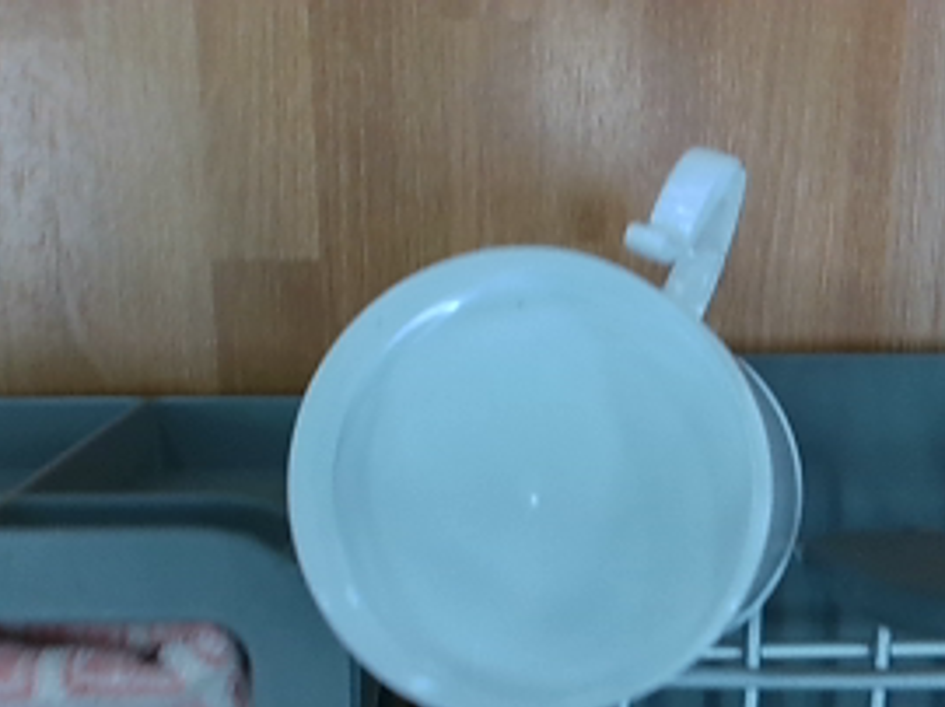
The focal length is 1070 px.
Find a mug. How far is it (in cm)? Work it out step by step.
Pixel: (544, 481)
Opposite edges: (470, 253), (661, 685)
Size in the image = sqrt((661 - 470)**2 + (685 - 253)**2) = 472 px
Actual size ~ 6.3 cm
Distance = focal length * actual size / size in the image = 1070 * 6.3 / 472 = 14.3 cm
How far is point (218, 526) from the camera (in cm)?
17.0
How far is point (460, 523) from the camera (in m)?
0.152
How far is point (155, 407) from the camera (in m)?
0.265
